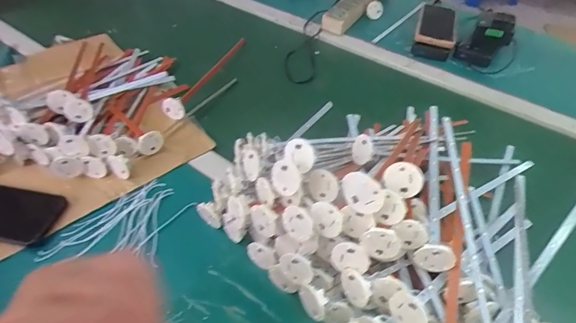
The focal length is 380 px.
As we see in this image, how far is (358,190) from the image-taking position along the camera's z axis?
1.267 ft

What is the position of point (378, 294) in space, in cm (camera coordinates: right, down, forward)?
(9.2, 13.6, 39.1)

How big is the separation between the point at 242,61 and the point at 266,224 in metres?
0.457

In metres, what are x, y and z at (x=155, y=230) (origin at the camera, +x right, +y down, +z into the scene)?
(-0.176, 0.091, 0.509)

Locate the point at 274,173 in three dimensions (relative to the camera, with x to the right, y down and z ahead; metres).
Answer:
(-0.015, 0.013, 0.419)

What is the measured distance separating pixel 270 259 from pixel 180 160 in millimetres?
228

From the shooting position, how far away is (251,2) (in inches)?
41.03

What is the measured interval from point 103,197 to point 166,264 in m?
0.153

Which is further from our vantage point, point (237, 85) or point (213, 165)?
point (237, 85)

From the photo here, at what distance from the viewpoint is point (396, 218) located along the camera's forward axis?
0.392 m

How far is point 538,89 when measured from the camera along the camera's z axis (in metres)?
0.911

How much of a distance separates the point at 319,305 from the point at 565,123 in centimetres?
56.3

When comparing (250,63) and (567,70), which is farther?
(567,70)

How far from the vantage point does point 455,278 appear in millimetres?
396

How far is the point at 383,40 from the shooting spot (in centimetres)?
84.3

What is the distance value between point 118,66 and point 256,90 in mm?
289

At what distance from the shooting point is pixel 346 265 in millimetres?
404

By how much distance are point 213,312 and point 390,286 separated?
0.646 feet

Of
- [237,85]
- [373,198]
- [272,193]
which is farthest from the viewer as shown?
[237,85]

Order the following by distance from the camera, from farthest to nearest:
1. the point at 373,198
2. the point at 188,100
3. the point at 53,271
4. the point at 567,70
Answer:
the point at 567,70 > the point at 188,100 > the point at 373,198 > the point at 53,271

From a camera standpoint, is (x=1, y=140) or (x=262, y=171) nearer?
(x=262, y=171)

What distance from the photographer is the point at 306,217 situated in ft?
1.286

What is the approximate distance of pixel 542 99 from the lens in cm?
91.7
